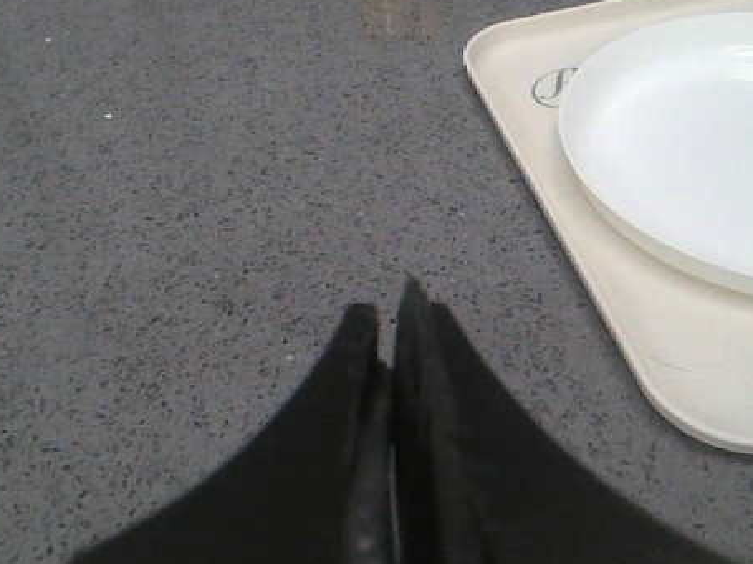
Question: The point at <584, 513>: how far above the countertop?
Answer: 17.2 cm

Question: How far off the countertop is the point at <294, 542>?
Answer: 17.8 cm

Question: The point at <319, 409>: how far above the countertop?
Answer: 16.3 cm

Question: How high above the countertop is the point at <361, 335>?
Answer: 15.2 cm

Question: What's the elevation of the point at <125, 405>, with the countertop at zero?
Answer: 0.0 cm

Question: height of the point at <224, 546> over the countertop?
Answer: 17.9 cm

